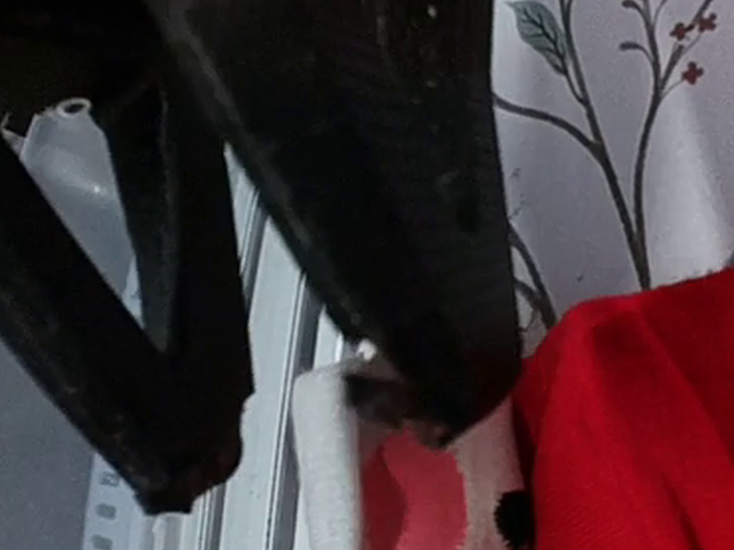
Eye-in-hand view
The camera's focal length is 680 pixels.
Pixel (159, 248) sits 8.1 centimeters from the camera.
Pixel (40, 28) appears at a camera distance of 7.3 centimeters.
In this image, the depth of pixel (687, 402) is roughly 6.8 centimeters.
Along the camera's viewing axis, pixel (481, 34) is 6.6 centimeters out.
